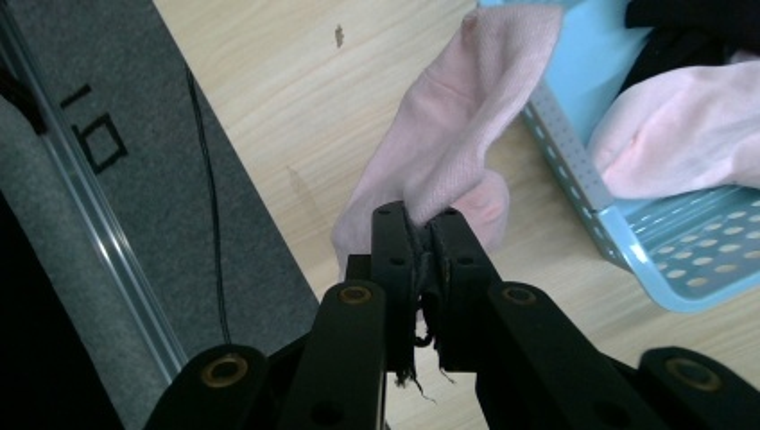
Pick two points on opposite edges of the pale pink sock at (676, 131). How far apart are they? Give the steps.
Actual size: about 7.5 cm
Endpoints: (671, 72), (683, 192)
Apparent size = sqrt((683 - 671)^2 + (192 - 72)^2) = 121 px
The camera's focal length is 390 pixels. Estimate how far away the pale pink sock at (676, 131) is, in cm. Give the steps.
Distance = focal length * actual size / apparent size = 390 * 7.5 / 121 = 24.2 cm
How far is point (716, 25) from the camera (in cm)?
23.0
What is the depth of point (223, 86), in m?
0.293
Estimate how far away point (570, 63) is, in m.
0.262
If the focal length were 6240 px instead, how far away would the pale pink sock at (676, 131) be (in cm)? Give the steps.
Distance = focal length * actual size / apparent size = 6240 * 7.5 / 121 = 386.8 cm
